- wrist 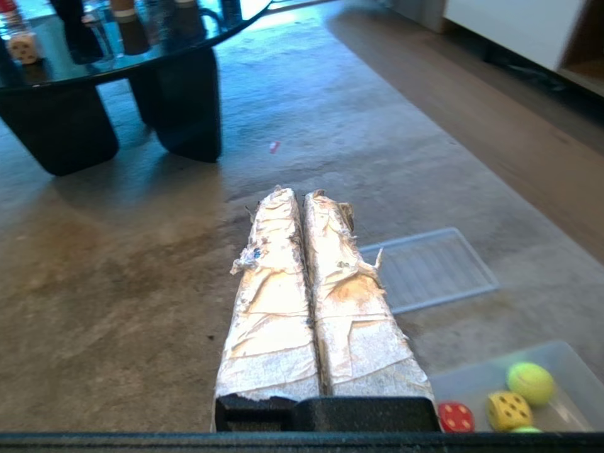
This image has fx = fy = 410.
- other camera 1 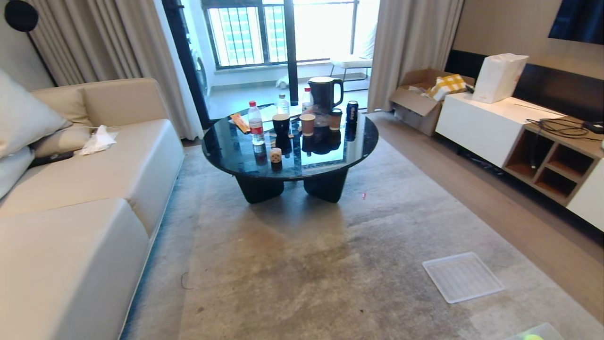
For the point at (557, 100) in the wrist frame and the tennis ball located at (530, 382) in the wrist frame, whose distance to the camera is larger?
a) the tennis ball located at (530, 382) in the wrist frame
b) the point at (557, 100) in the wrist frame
b) the point at (557, 100) in the wrist frame
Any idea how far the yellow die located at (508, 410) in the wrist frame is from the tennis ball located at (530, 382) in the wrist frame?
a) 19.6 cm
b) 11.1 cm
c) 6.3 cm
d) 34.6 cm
c) 6.3 cm
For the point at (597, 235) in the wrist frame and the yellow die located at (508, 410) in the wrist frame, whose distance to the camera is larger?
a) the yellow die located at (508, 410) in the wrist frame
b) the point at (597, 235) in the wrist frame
b) the point at (597, 235) in the wrist frame
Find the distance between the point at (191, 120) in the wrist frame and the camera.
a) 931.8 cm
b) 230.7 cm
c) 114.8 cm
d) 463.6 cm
c) 114.8 cm
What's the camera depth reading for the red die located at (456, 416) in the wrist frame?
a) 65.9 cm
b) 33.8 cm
a) 65.9 cm
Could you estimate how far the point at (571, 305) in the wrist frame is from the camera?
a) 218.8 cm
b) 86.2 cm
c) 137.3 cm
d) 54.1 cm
b) 86.2 cm
